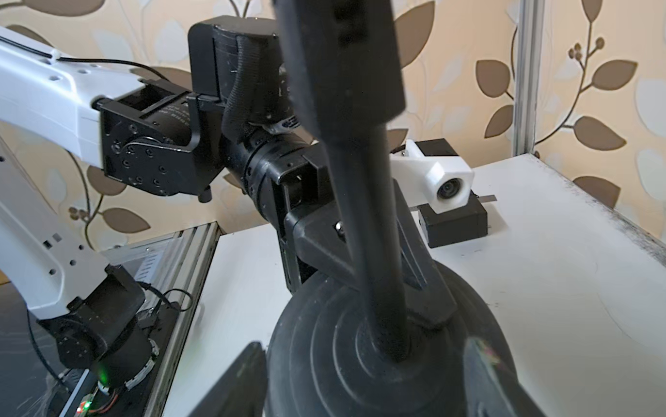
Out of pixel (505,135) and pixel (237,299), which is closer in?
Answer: pixel (237,299)
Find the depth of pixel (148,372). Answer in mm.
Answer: 488
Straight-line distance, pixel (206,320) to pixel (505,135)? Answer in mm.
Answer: 694
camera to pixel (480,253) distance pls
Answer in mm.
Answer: 506
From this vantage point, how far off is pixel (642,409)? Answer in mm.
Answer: 308
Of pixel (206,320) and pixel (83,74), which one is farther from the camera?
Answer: pixel (206,320)
